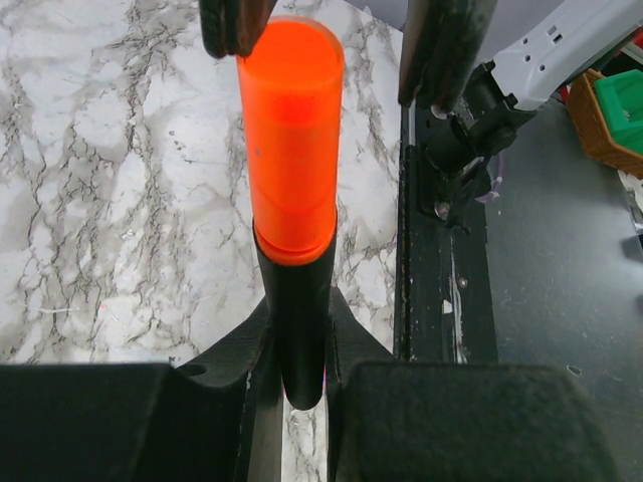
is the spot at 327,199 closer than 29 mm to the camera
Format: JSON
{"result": false}
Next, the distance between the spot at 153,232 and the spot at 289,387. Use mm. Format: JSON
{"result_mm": 279}
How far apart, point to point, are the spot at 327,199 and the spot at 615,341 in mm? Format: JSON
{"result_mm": 671}
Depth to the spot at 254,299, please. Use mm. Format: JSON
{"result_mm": 367}
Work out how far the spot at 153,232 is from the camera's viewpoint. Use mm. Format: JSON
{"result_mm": 351}
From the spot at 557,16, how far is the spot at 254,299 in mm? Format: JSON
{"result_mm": 393}
